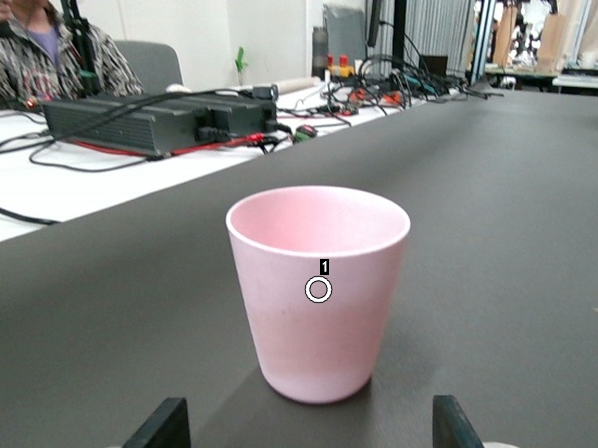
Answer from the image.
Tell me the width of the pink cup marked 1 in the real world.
About 6.5 centimeters.

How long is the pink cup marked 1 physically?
About 9.9 centimeters.

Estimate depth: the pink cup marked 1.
About 15.0 centimeters.

